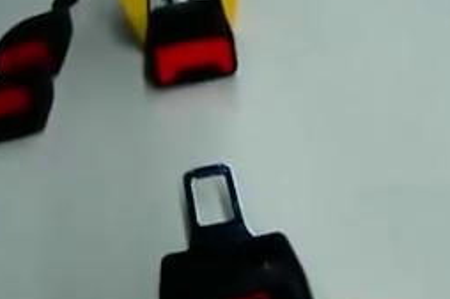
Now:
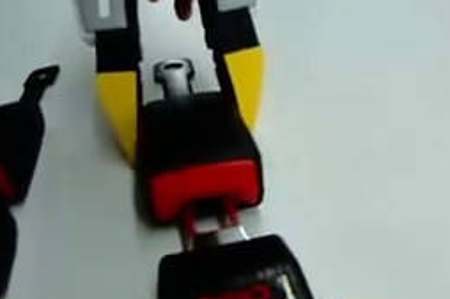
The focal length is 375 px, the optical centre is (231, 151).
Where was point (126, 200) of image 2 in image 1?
[138, 75]
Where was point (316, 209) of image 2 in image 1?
[275, 65]
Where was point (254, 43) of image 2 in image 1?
out of view
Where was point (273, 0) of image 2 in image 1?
out of view
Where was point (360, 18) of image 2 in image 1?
out of view
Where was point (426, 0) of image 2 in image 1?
out of view
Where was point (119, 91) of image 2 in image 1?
out of view
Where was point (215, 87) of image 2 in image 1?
out of view
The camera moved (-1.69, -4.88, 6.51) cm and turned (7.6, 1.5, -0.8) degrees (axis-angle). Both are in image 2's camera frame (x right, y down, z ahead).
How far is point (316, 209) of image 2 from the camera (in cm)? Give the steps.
In image 1: (275, 65)
Lens distortion: small
With the camera's turn undone = (275, 65) rotated by (-7.6, -1.5, 0.8) degrees = (265, 117)
Parallax in y = 117 - 209 = -92 px
Pixels from centre = 117 - 151 = -34 px
Depth = (focal length * move down - pixels from centre * move ahead) / parallax = (375 * (-4.88) - (-34) * 6.51) / (-92) = (-1830 - (-221.34)) / (-92) = -1608.66 / (-92) = 17.5 cm
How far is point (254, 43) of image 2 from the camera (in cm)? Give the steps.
In image 1: out of view, so can't triangulate
Depth ≈ 18.3 cm
